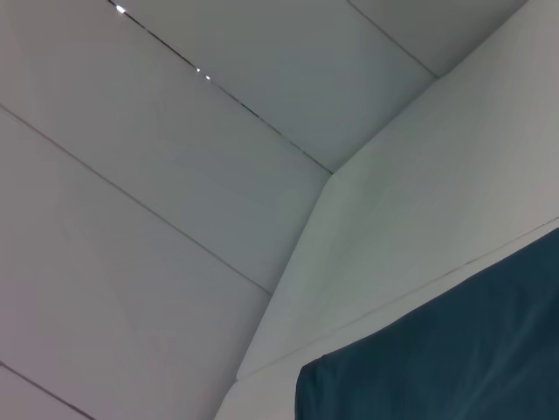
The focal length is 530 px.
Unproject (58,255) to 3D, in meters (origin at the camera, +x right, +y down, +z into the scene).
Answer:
(-0.407, 0.076, 0.960)

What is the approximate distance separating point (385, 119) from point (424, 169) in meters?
0.379

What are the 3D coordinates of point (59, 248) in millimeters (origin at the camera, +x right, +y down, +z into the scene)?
(-407, 64, 965)

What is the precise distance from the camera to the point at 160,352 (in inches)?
38.45

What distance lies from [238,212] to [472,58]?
562 mm

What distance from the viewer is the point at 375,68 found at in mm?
1088

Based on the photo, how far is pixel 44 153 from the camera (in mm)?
1020

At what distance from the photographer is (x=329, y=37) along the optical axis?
3.507ft

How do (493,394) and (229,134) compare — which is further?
(229,134)

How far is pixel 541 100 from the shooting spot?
2.057 ft

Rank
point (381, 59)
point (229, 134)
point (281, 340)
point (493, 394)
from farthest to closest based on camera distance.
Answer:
point (229, 134) > point (381, 59) > point (281, 340) > point (493, 394)

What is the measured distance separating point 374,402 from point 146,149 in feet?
2.576

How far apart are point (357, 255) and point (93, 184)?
547 millimetres

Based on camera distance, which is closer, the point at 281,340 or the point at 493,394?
the point at 493,394

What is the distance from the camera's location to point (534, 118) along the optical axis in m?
0.611

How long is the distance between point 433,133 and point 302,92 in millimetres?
389

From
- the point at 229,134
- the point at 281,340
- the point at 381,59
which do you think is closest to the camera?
the point at 281,340

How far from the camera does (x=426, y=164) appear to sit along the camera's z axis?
82.3 centimetres

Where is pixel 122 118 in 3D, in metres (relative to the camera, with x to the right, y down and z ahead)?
(-0.342, -0.199, 1.125)

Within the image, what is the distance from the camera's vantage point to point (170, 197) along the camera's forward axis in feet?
3.641

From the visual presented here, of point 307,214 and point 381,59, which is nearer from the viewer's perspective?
point 381,59

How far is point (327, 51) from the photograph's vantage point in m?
1.093

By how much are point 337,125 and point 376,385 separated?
78.9 centimetres
